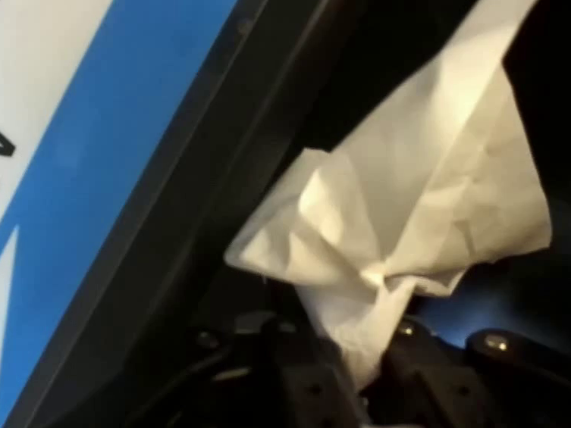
- What's the z-distance of point 68,403 from the camera?
A: 13.7 cm
B: 7.4 cm
C: 2.1 cm
D: 4.0 cm
- A
- What's the z-distance of point 291,36 from the camera?
A: 13.1 cm
B: 3.6 cm
C: 6.8 cm
- A
- What's the z-distance of the crumpled white tissue @ 407,193 from the camera?
A: 5.9 cm
B: 12.4 cm
C: 26.2 cm
- B
- What's the z-distance of point 193,230 from the camera?
A: 9.4 cm
B: 6.7 cm
C: 13.3 cm
D: 18.8 cm
- C
- What's the z-distance of point 189,311 from the camera?
A: 7.5 cm
B: 3.9 cm
C: 14.2 cm
- C
- What's the z-distance of point 80,0 from the camera?
A: 15.7 cm
B: 11.2 cm
- A
